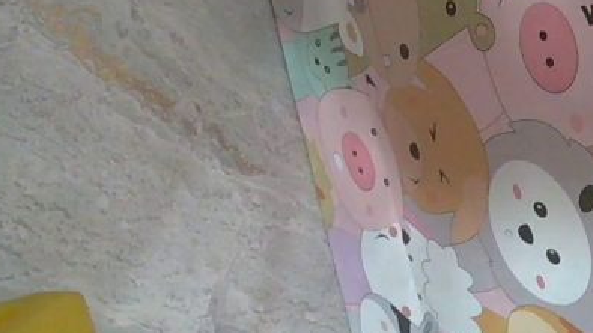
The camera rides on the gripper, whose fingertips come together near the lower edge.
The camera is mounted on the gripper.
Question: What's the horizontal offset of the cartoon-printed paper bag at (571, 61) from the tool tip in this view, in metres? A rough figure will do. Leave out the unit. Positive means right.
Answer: 0.05

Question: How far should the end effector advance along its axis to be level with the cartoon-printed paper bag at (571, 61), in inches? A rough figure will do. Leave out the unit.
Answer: 4

